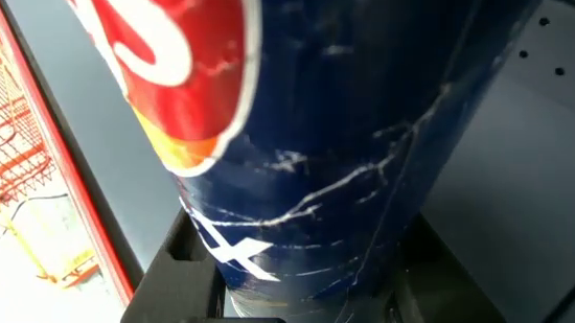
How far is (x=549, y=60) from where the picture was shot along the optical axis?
21.8cm

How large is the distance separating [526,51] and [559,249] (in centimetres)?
12.2

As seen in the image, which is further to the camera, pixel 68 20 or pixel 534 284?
pixel 68 20

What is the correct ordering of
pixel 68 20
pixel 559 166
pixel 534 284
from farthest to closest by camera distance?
pixel 68 20 > pixel 559 166 > pixel 534 284

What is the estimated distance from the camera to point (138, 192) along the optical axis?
226mm

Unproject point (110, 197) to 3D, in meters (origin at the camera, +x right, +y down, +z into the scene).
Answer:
(-0.118, 0.024, 0.225)

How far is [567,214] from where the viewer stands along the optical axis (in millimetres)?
209

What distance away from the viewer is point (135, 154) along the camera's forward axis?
24.6 centimetres

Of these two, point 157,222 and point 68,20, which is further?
point 68,20

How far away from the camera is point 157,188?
8.92 inches

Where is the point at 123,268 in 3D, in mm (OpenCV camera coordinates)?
(-96, 62, 196)

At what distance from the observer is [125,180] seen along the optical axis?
232mm

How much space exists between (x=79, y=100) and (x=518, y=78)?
332 mm

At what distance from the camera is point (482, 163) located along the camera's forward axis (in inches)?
9.11

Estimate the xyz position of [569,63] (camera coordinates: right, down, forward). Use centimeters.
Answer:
(16.5, -5.8, 21.2)

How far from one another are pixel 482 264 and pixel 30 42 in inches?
17.03

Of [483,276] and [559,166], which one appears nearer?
[483,276]

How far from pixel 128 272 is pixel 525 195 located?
0.242 m

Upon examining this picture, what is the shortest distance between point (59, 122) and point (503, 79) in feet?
1.105

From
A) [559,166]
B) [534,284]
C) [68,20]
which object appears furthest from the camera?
[68,20]

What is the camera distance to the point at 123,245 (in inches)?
8.05

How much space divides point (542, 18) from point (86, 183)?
30.7 cm

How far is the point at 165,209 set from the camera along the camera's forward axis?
217 millimetres
